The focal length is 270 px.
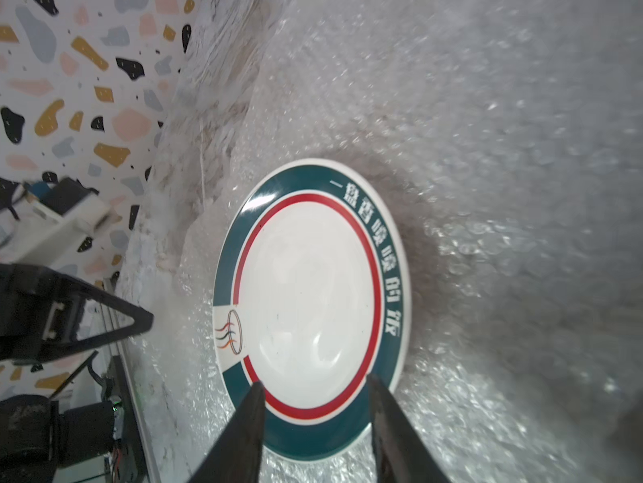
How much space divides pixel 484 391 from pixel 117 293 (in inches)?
23.95

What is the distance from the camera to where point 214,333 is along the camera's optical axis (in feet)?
0.789

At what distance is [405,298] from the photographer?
0.425 feet

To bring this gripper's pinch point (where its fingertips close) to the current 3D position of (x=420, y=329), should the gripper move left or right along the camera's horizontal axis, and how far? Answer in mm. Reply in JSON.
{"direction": "right", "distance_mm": 53}

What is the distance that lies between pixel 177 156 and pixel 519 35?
1.407 feet

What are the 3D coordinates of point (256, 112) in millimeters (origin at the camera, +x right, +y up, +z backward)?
(-68, 126, -281)

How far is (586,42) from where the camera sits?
0.117m

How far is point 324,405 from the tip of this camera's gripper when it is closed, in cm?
8.0

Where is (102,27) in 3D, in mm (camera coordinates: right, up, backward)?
(-367, 333, -443)

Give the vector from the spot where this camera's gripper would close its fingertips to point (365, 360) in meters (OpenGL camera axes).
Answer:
(0.025, -0.012, -0.056)

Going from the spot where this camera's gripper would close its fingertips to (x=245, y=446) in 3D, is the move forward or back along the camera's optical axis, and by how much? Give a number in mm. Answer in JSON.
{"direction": "back", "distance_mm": 26}

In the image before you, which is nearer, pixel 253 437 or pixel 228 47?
pixel 253 437

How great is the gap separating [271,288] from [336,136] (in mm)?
120

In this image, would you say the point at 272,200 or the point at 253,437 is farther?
the point at 272,200

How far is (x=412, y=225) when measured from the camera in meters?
0.155

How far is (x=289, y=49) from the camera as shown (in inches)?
10.23

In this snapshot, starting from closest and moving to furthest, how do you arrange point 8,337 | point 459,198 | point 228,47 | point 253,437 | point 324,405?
point 253,437 < point 459,198 < point 324,405 < point 8,337 < point 228,47

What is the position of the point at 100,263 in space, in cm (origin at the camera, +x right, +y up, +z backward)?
(-47.7, -4.5, -57.6)

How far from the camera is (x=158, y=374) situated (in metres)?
0.345

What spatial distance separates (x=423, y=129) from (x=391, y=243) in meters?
0.070

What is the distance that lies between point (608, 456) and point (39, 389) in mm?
910

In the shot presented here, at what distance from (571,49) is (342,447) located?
0.208 meters

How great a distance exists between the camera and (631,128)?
0.344 ft

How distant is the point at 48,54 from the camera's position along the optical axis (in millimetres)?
417

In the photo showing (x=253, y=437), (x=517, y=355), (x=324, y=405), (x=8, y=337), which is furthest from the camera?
(x=8, y=337)

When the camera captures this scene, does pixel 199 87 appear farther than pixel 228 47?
Yes

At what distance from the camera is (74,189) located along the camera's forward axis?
23.8cm
